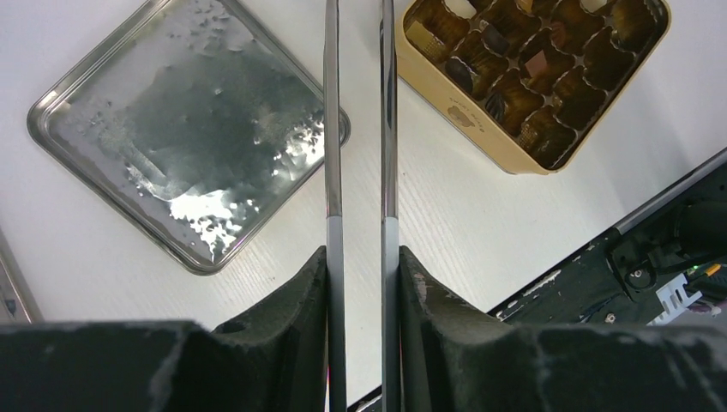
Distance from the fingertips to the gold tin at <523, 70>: 24.8cm.
